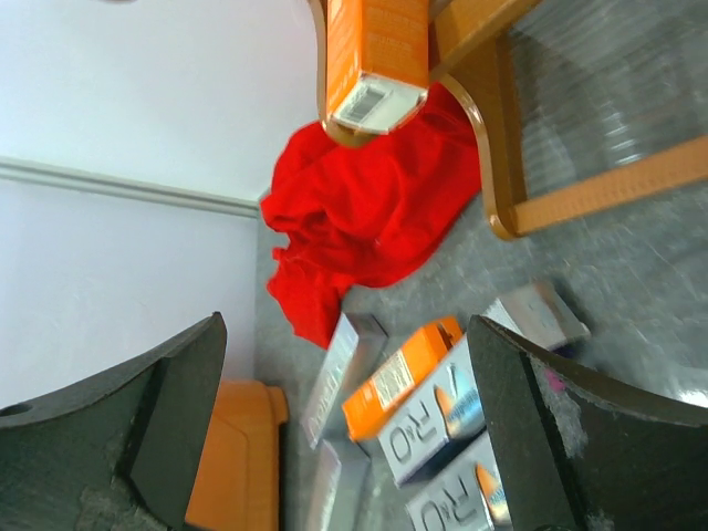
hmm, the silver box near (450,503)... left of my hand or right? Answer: right
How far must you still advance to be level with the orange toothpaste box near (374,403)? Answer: roughly 8.9cm
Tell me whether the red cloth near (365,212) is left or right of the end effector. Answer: right
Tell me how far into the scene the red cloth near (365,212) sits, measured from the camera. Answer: roughly 44.7cm
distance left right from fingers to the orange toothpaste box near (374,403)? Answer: 2.4cm to the right
